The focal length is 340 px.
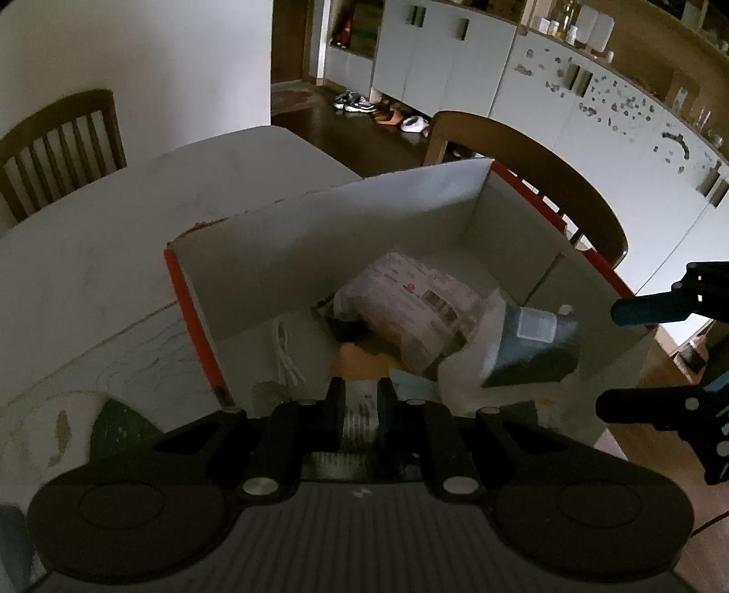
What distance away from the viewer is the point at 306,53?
2.378 m

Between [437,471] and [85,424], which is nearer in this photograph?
[437,471]

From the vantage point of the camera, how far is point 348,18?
1988 millimetres

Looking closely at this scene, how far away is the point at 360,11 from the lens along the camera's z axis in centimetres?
181.6

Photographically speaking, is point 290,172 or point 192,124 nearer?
point 290,172

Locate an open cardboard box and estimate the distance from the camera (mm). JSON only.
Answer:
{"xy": [364, 214], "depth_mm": 246}

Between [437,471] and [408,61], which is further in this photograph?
[408,61]

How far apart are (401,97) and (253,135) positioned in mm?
2026

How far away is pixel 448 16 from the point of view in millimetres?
1408

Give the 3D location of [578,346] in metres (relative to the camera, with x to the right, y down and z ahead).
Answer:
(0.145, 0.028, 0.192)

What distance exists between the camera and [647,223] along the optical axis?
3.876 ft

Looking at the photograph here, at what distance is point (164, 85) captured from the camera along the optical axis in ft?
2.548

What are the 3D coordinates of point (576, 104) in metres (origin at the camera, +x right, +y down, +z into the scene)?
(1.039, -0.963, 1.189)

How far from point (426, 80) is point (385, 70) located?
0.389 m

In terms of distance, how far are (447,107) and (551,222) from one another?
1977 millimetres

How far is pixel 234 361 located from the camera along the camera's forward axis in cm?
24.8

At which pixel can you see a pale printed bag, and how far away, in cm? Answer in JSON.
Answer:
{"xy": [410, 296], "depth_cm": 21.3}

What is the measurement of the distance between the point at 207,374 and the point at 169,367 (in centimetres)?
14.0

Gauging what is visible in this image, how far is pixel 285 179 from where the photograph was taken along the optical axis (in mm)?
396
